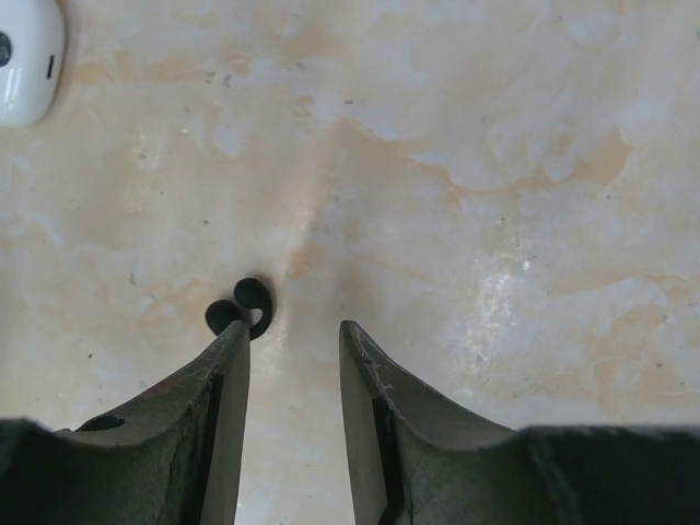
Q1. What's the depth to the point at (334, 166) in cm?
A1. 17.8 cm

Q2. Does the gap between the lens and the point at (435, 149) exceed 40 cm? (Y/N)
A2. N

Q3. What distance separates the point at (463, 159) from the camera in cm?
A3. 17.5 cm

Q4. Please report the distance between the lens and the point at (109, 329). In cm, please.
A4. 19.3 cm

